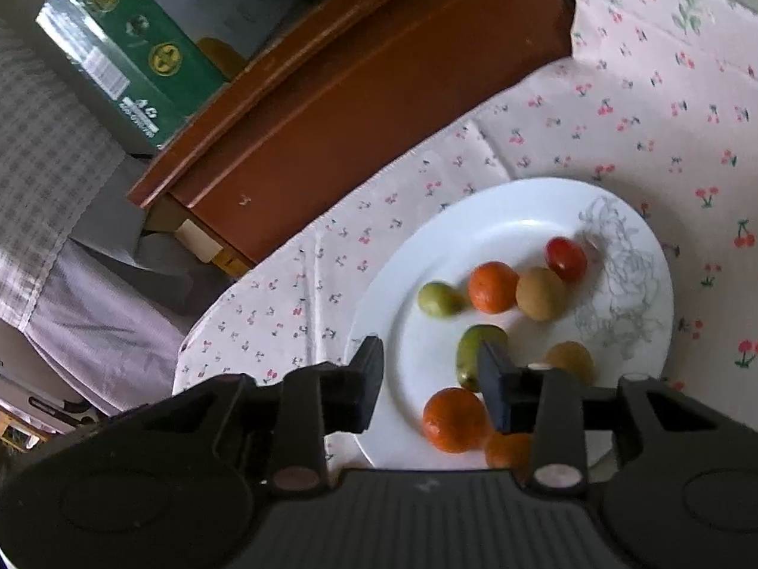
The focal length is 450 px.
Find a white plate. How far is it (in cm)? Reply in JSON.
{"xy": [622, 311], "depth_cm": 20.1}
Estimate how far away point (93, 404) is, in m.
0.61
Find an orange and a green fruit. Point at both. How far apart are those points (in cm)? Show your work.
Orange: at (493, 282), depth: about 24.0 cm
Green fruit: at (440, 301), depth: about 26.0 cm
Gap across the image: about 3.1 cm
Depth gap = 26.0 - 24.0 = 2.0 cm
Total distance = sqrt(gap across the image^2 + depth gap^2) = sqrt(3.1^2 + 2.0^2) = 3.7 cm
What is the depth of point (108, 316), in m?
0.54
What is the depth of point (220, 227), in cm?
44.3
